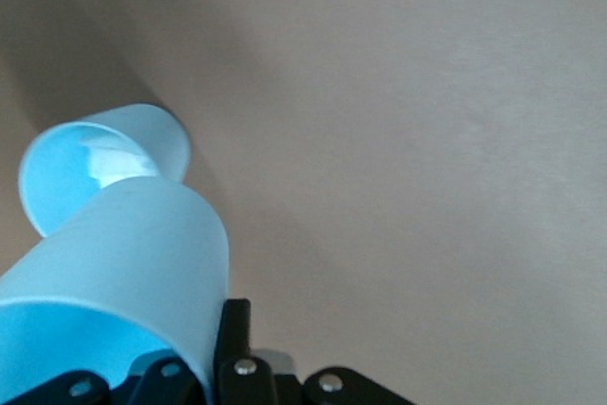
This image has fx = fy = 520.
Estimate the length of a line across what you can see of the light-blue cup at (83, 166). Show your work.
Real span ≈ 9.9 cm
Edges: (20, 192), (182, 128)
Span in pixels = √((182 - 20)² + (192 - 128)²) = 174 px
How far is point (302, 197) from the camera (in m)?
0.33
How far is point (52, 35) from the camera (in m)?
0.32
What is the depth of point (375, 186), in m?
0.32
